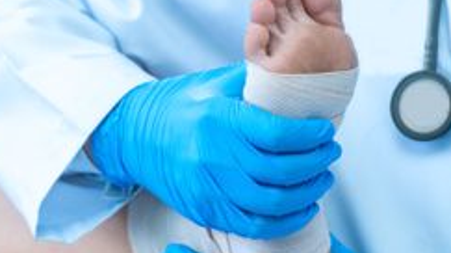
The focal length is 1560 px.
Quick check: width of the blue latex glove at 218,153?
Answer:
0.112 m
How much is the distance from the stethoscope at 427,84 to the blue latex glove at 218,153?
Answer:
0.174 m
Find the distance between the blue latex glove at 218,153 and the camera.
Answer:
1.061 m
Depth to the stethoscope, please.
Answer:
1.125 m
